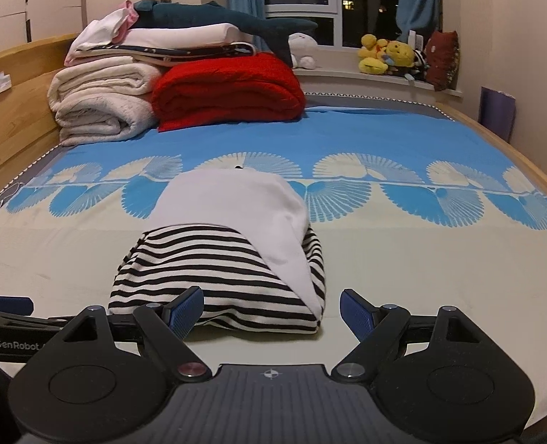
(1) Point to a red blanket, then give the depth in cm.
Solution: (228, 90), 86 centimeters
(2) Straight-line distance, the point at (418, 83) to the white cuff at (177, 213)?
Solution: can't see any white cuff
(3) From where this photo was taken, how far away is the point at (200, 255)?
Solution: 31 centimeters
